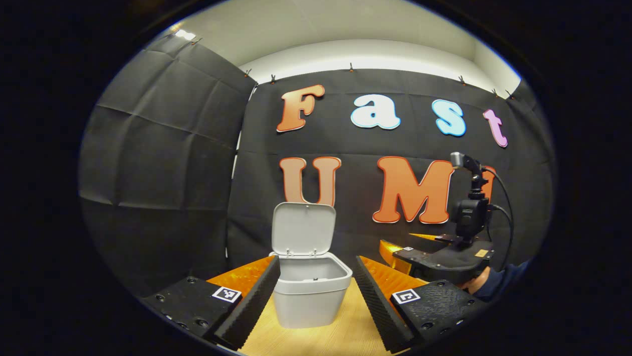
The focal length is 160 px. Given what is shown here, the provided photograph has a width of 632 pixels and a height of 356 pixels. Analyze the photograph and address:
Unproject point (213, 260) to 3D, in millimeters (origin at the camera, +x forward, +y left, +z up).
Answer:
(708, 623, -565)

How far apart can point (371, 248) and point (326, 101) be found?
38.77 inches

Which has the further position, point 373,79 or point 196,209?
point 373,79

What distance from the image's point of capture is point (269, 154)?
3.181 ft

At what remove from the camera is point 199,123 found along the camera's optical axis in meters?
0.681

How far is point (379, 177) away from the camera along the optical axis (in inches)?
27.94

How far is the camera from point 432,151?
0.625m

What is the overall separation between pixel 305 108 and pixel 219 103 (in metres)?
0.587

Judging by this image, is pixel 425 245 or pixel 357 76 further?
pixel 357 76

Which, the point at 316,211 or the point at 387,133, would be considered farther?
the point at 387,133

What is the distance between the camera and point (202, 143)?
2.355ft

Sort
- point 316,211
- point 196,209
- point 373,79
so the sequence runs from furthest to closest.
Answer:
point 373,79, point 196,209, point 316,211

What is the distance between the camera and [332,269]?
491 millimetres

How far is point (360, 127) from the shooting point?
79.2cm

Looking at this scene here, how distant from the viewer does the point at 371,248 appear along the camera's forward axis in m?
0.678

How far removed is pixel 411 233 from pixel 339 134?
26.84 inches

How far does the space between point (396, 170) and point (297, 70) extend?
1.270 metres

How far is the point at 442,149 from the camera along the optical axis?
0.607m

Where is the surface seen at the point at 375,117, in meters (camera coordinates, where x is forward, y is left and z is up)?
(0.773, -0.321, 0.375)

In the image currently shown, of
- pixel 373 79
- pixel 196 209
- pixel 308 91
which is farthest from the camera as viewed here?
pixel 308 91

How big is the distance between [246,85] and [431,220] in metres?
1.649

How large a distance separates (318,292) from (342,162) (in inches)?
25.44

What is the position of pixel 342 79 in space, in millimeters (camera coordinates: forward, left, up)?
(911, -181, 776)
